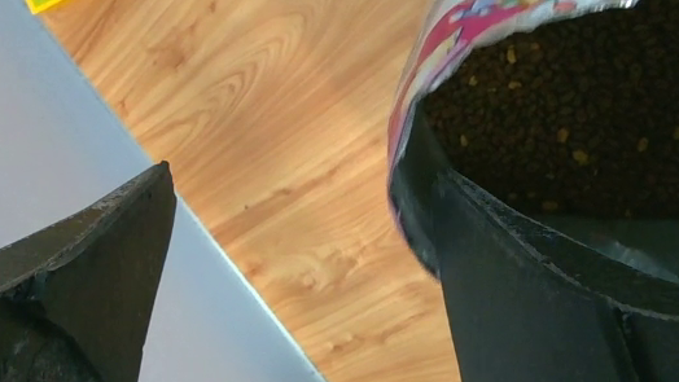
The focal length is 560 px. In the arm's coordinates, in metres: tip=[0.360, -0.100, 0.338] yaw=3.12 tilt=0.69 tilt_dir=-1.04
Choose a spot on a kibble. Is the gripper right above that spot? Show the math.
Kibble: pixel (661, 84)
Where the gripper would land: (467, 13)
Gap right in the image ≈ 0.137 m
Gap up in the image ≈ -0.036 m
Image right, in the arm's axes = (cos(yaw), sin(yaw)) = (cos(3.12), sin(3.12)) = (-1.000, 0.022)
Image up, in the arm's axes = (-sin(yaw), cos(yaw)) = (-0.022, -1.000)
Move = gap right × image right + gap up × image up = 0.137 × (-1.000, 0.022) + (-0.036) × (-0.022, -1.000) = (-0.136, 0.039) m
Goal = tip + move = (0.360, -0.100) + (-0.136, 0.039) = (0.224, -0.061) m
Distance to move = √((-0.136)² + 0.039²) = 0.141 m
Lined up (within 0.02 m)? 0.141 ≥ 0.02, so no
